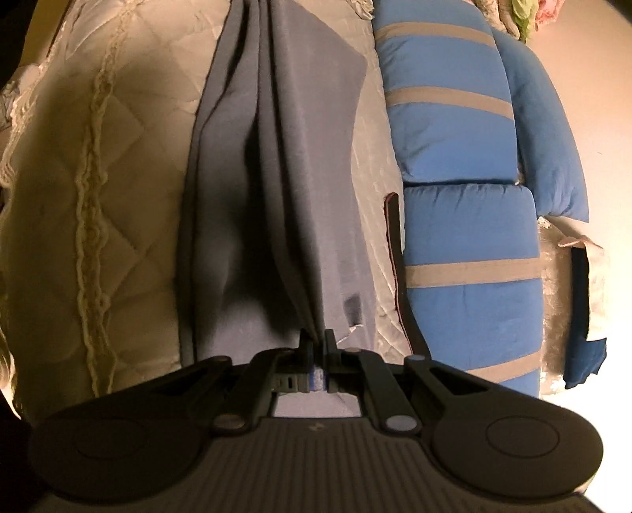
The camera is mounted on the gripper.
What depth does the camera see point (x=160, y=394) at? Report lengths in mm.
61 millimetres.
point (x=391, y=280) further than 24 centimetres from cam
Yes.
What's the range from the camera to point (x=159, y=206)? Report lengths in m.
0.129 metres.
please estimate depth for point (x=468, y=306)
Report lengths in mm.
527 millimetres.
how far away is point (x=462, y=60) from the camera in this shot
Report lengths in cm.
50.3 centimetres.
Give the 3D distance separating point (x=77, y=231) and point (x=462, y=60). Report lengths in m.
0.779 metres.
